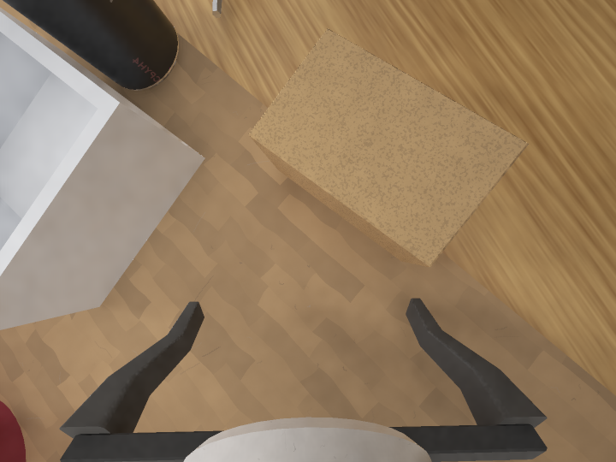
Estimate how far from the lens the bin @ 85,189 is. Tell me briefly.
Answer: That's 10 centimetres.
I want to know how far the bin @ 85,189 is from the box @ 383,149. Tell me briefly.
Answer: Straight line: 12 centimetres.
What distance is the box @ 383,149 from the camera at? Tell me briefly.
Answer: Approximately 8 centimetres.
